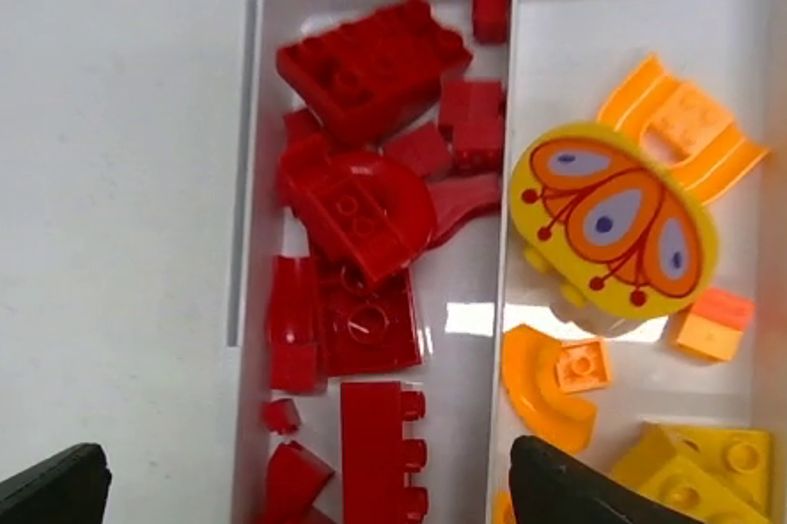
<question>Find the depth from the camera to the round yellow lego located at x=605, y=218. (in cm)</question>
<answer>19.5</answer>
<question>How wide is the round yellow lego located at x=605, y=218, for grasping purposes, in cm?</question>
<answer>3.8</answer>
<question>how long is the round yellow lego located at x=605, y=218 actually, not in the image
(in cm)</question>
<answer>6.2</answer>
